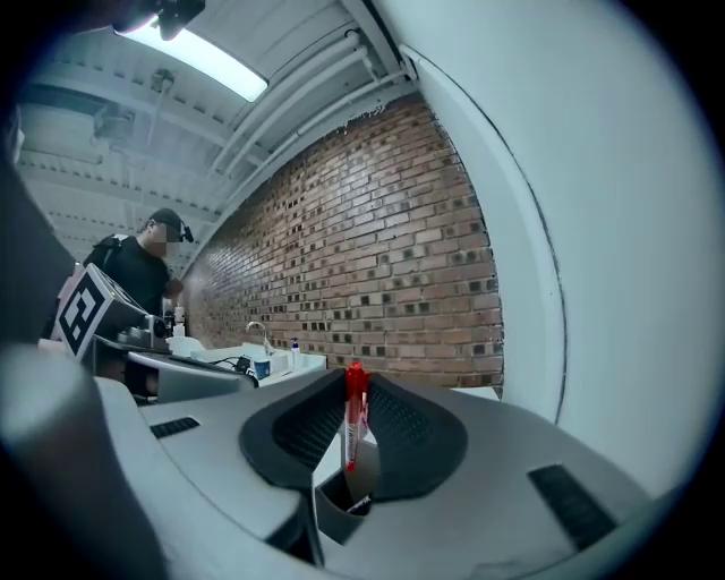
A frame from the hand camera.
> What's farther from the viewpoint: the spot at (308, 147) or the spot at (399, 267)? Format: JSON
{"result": "spot at (308, 147)"}
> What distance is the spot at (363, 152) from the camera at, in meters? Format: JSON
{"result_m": 0.929}
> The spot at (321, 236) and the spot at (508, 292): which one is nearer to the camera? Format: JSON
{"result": "spot at (508, 292)"}
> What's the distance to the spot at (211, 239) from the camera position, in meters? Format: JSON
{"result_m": 2.370}
